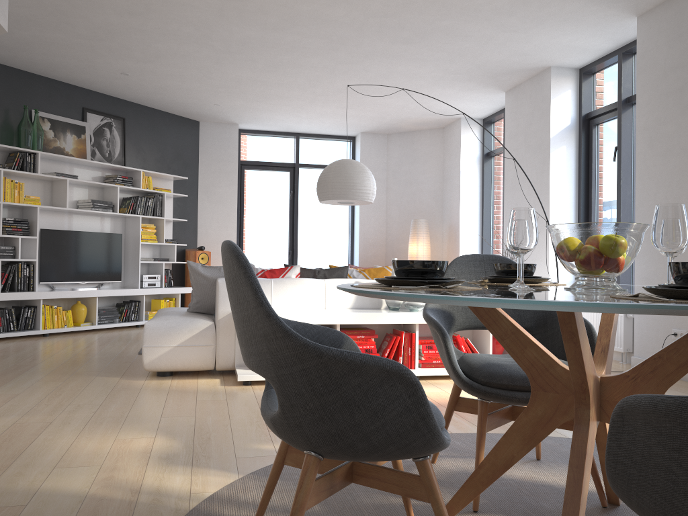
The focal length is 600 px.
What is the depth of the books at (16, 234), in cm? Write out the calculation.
Edges: (2, 233), (30, 234)
Actual size ≈ 30.4 cm
Size in pixels = √((30 - 2)² + (234 - 233)²) = 28 px
Depth = focal length · actual size / size in pixels = 600 · 30.4 / 28 = 651.4 cm
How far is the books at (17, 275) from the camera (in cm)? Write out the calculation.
Edges: (20, 262), (15, 291)
Actual size ≈ 32.8 cm
Size in pixels = √((20 - 15)² + (291 - 262)²) = 29 px
Depth = focal length · actual size / size in pixels = 600 · 32.8 / 29 = 678.6 cm
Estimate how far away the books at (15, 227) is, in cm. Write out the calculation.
Edges: (2, 225), (29, 227)
Actual size ≈ 30.4 cm
Size in pixels = √((29 - 2)² + (227 - 225)²) = 27 px
Depth = focal length · actual size / size in pixels = 600 · 30.4 / 27 = 675.6 cm
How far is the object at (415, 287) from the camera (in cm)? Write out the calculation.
Edges: (367, 286), (459, 285)
Actual size ≈ 26.2 cm
Size in pixels = √((459 - 367)² + (286 - 285)²) = 92 px
Depth = focal length · actual size / size in pixels = 600 · 26.2 / 92 = 170.9 cm
